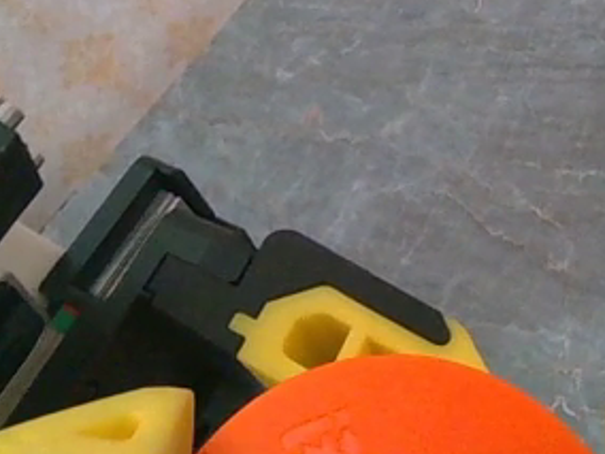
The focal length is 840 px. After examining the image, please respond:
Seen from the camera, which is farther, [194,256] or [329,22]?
[329,22]

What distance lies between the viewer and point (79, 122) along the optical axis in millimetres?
765

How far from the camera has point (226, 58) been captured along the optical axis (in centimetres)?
67.3

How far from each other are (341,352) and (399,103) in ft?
1.284

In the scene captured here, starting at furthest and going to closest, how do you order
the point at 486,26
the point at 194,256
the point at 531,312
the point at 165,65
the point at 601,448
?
the point at 165,65 → the point at 486,26 → the point at 531,312 → the point at 601,448 → the point at 194,256

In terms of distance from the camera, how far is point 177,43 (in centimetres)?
76.8

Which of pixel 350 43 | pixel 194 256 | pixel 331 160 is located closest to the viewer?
pixel 194 256

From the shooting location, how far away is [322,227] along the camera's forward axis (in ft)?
1.711

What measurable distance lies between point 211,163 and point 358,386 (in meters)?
0.545

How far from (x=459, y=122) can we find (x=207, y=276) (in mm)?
354

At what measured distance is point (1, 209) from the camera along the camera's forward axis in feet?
0.409

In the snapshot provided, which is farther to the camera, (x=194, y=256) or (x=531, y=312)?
(x=531, y=312)

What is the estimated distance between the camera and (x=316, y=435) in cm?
8.2

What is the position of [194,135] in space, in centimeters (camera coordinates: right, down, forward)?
(-8.1, -7.1, 65.0)

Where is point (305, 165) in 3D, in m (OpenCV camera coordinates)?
(0.003, -0.042, 0.557)

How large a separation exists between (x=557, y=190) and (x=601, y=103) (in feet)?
0.182

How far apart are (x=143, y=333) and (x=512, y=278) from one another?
0.292 metres

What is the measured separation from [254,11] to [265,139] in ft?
0.472

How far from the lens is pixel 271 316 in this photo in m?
0.156

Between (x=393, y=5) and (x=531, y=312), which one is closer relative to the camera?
(x=531, y=312)

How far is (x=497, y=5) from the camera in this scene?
51.1 centimetres

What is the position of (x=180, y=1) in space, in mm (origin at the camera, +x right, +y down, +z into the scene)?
(-110, -203, 749)

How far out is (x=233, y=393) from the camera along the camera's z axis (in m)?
0.170
